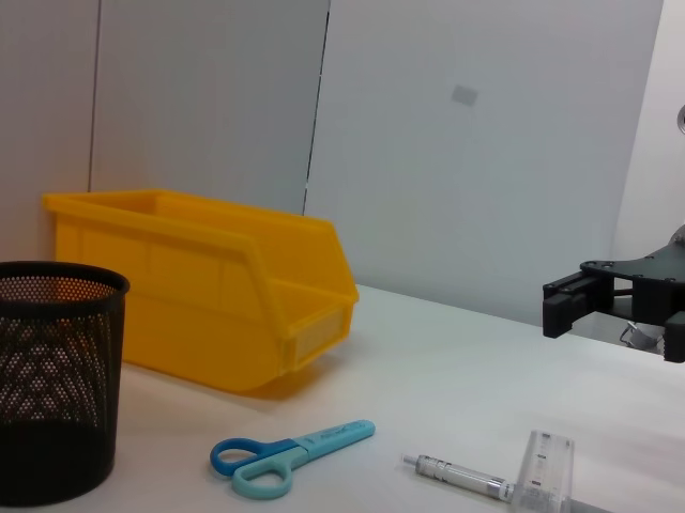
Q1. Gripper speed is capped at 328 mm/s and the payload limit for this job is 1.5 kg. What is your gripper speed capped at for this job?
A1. 328 mm/s

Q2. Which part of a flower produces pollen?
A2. The anther

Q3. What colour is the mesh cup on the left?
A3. The mesh cup is black.

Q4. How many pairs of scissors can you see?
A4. One pair

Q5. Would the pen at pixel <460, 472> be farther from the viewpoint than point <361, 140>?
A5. no

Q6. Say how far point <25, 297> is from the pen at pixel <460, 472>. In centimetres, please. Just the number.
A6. 27.0

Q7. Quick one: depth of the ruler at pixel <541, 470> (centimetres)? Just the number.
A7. 42.4

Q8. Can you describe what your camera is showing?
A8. A white tabletop holds a plastic storage bin, a mesh cup, scissors, a slim pen-like item and a clear plastic piece, with a dark gripper at the right.

